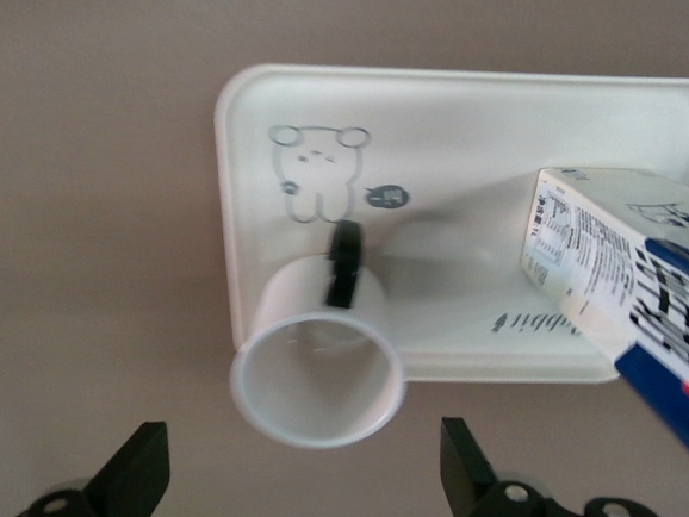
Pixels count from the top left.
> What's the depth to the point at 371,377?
I'd estimate 12.3 inches.
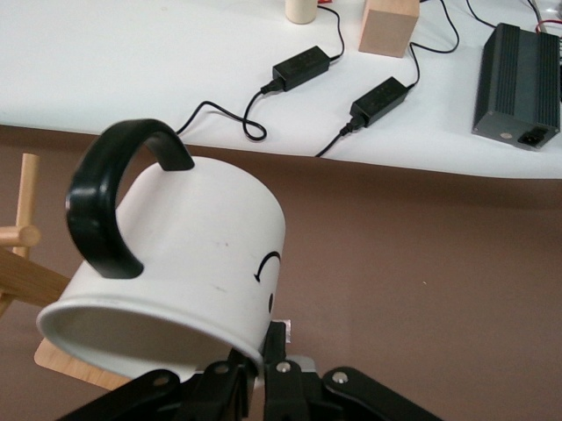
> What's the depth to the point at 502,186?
I'd estimate 22.2 inches.
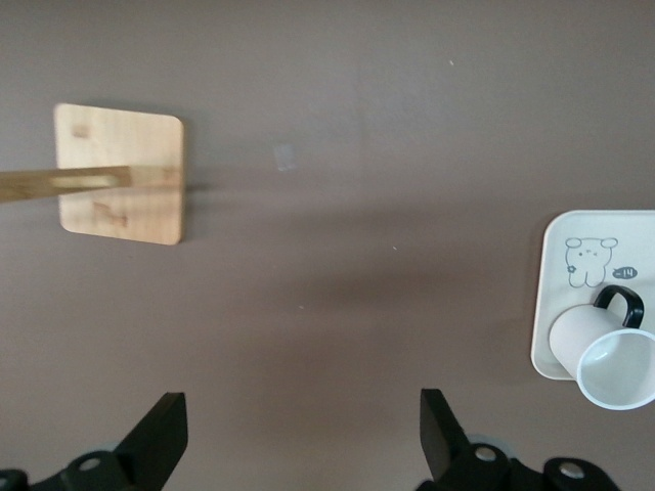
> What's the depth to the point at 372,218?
I'd estimate 19.3 inches.
